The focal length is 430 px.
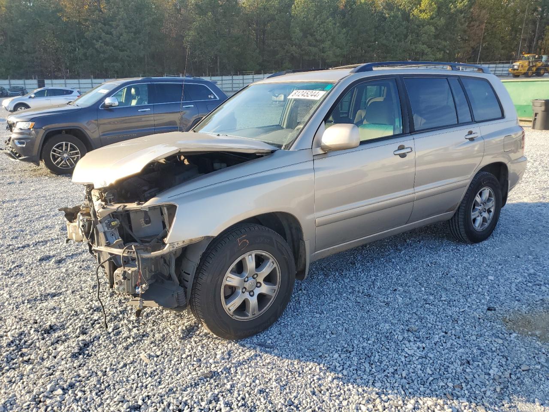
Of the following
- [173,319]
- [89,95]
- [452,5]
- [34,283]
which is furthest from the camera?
[452,5]

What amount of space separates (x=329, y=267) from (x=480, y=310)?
1449 millimetres

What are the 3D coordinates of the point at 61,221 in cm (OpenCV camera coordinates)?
(-293, 21, 591)

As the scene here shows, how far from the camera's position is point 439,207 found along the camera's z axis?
448 cm

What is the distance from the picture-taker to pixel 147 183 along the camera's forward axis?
10.8ft

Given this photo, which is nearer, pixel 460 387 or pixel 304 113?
pixel 460 387

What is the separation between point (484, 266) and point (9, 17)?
220ft

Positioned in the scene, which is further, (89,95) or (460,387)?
(89,95)

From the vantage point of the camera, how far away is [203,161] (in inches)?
142

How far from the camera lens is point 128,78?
32.0 feet

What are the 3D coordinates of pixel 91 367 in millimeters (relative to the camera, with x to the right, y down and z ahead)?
(-1230, 1083, 2877)

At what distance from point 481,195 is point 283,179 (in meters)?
2.82

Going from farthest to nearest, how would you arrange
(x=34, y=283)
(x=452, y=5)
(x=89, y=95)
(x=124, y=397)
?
1. (x=452, y=5)
2. (x=89, y=95)
3. (x=34, y=283)
4. (x=124, y=397)

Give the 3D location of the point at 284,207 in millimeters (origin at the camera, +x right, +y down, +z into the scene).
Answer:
(72, 8, 3215)

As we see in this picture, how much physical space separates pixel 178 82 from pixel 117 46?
51236mm

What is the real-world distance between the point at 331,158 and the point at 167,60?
6656 cm

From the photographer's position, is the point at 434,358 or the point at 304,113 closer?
the point at 434,358

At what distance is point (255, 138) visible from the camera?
3.72 m

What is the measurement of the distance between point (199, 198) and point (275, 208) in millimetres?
602

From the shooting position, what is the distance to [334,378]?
2.77 meters

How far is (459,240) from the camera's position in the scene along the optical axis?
4957 mm

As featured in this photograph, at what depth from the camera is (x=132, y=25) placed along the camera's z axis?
180ft

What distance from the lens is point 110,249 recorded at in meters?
2.91
